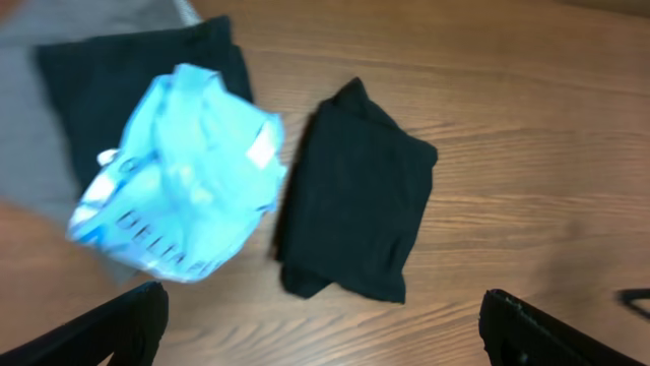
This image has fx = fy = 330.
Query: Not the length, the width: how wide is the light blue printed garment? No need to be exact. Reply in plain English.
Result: Somewhere near 152mm.
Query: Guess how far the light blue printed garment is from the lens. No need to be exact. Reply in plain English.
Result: About 296mm.
